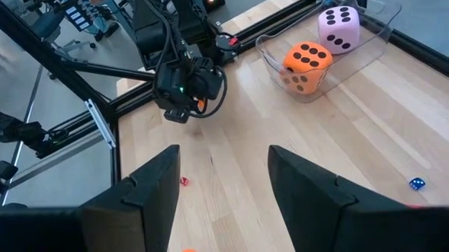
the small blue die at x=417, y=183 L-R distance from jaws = right 31.8 centimeters
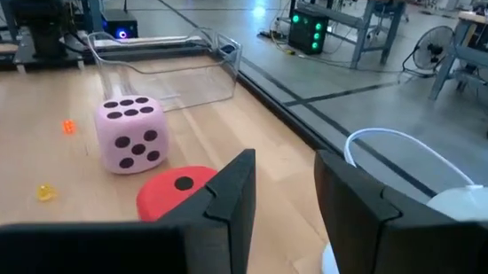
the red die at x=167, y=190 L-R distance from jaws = left 9.4 centimeters
